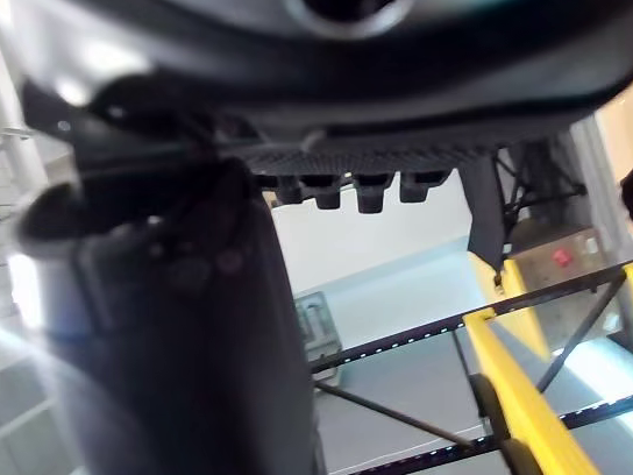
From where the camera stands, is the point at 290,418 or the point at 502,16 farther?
the point at 290,418

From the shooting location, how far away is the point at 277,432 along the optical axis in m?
0.07

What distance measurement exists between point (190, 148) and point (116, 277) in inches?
0.88

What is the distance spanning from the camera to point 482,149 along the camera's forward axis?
6.5 centimetres

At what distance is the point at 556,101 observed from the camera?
0.175 feet

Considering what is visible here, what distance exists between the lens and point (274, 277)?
0.07 meters

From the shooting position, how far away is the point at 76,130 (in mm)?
55

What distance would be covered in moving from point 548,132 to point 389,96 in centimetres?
3.0

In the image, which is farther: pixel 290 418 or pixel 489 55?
pixel 290 418

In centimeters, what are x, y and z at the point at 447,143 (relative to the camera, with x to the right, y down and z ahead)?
(2.3, -1.7, 6.3)

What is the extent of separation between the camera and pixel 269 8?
4.5cm

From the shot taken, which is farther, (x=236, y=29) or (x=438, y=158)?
(x=438, y=158)

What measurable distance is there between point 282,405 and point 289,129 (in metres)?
0.05

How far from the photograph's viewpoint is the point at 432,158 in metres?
0.07

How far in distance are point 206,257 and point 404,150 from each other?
4.0 cm

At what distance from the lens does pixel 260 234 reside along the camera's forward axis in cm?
6.8

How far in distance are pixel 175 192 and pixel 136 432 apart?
0.125 feet

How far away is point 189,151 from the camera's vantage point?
0.184ft

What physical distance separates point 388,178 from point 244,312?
0.07 m

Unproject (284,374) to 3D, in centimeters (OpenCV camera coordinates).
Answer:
(-0.6, 2.8, 7.2)

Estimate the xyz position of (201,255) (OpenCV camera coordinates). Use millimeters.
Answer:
(-18, 3, 57)
